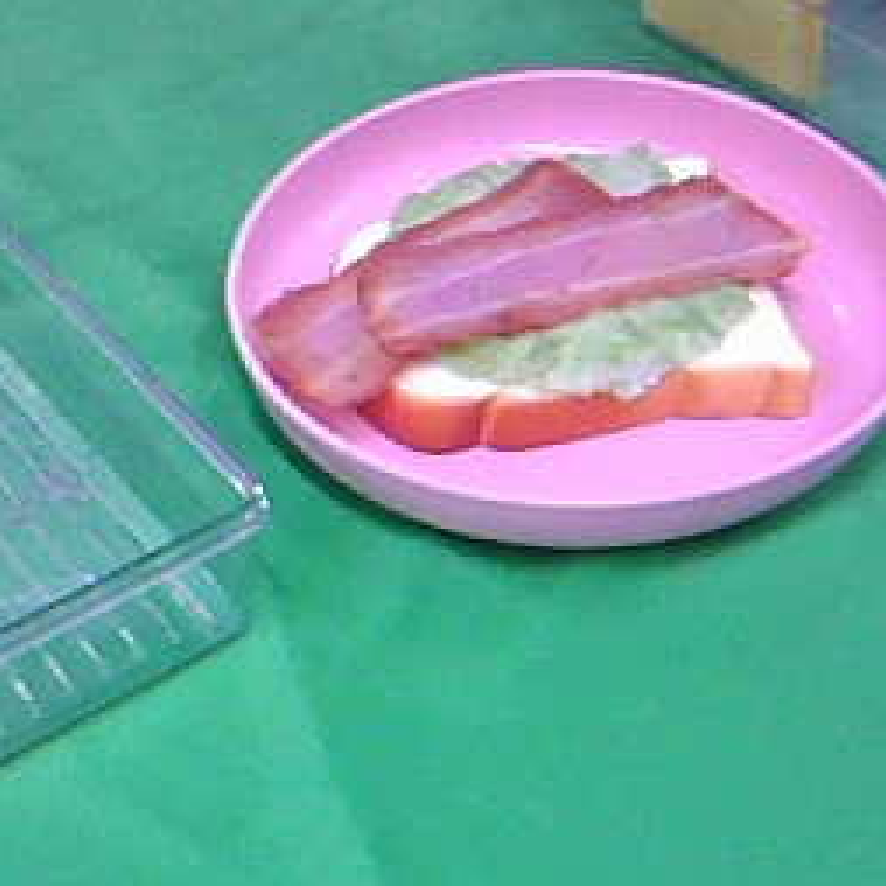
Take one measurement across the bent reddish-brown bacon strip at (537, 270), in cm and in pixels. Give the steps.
Physical size ≈ 13.5 cm
Edges: (358, 309), (779, 219)
Size in pixels = √((779 − 358)² + (309 − 219)²) = 431 px
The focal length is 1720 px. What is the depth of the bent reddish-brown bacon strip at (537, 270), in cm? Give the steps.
Depth = focal length × physical size / size in pixels = 1720 × 13.5 / 431 = 53.9 cm
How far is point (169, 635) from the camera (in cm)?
45.9
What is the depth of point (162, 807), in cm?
44.1
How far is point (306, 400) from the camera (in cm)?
51.2
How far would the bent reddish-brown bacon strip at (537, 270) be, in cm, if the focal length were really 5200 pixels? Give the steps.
Depth = focal length × physical size / size in pixels = 5200 × 13.5 / 431 = 162.9 cm
